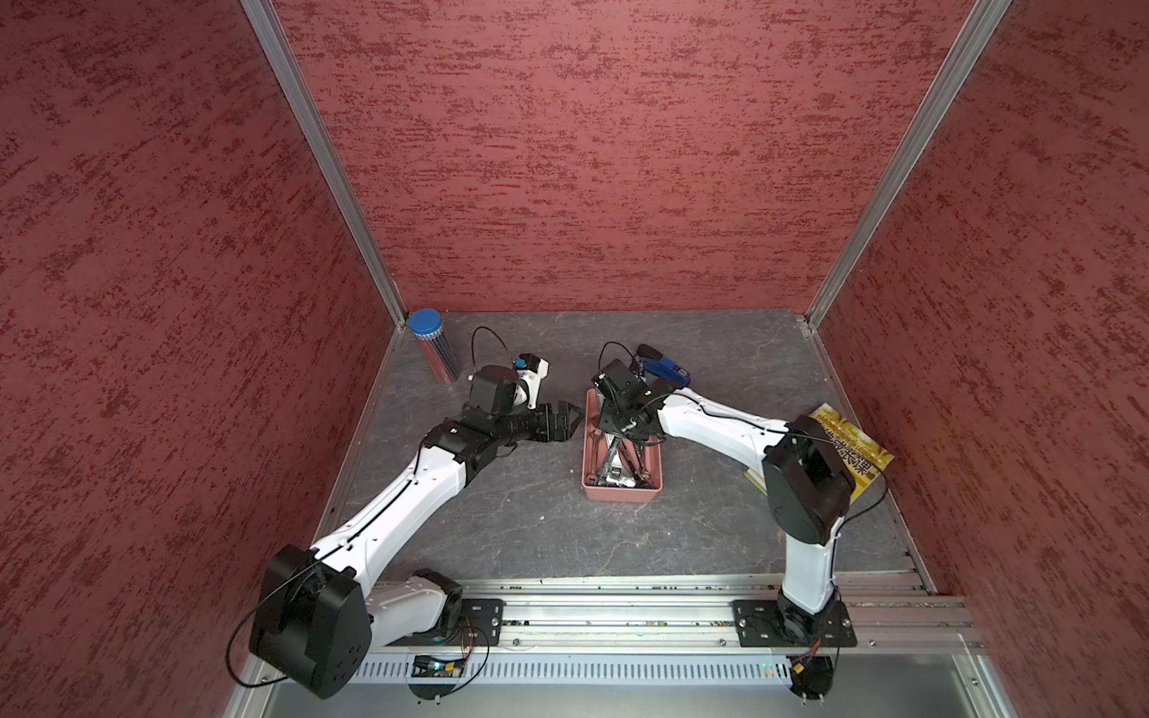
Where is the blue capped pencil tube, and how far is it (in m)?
(425, 325), 0.937 m
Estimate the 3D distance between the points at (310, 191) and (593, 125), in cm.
58.9
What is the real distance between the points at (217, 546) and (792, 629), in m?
0.885
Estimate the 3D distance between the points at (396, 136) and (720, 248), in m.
0.774
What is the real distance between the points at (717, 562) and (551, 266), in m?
0.785
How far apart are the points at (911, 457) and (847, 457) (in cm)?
12.4
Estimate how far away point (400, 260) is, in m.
1.126
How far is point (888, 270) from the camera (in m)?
0.979
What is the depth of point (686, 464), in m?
0.953
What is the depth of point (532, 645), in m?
0.735
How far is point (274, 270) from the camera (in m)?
0.772
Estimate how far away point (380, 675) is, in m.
0.713
